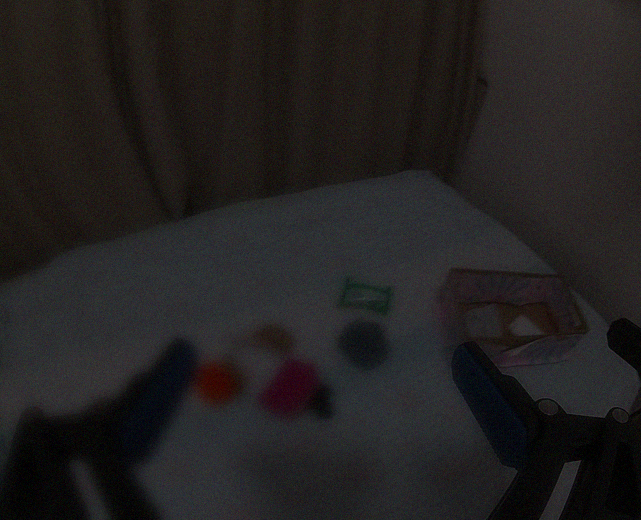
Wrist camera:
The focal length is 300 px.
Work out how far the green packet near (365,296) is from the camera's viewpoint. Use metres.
0.582
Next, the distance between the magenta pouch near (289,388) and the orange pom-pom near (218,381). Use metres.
0.110
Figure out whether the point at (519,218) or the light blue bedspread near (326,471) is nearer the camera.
light blue bedspread near (326,471)
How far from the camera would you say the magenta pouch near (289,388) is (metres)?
0.426
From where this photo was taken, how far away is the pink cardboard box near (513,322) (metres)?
0.552
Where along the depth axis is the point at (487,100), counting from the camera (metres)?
0.841
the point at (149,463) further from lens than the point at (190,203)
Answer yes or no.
no
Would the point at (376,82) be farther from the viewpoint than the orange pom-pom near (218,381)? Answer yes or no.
yes
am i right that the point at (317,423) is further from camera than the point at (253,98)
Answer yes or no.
no
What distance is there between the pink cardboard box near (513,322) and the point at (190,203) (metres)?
0.927
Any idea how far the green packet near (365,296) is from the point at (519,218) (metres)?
0.691
